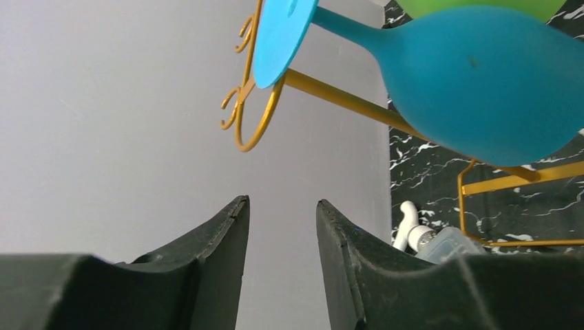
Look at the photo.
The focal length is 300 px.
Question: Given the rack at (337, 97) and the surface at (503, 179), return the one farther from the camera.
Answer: surface at (503, 179)

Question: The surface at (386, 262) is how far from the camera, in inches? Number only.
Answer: 2.7

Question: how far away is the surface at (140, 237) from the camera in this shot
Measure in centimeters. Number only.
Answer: 34.6

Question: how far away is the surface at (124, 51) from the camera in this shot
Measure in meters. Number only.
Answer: 0.399

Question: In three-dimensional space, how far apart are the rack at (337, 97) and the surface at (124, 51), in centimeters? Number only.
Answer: 34.5

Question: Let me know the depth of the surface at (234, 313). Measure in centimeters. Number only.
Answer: 10.8

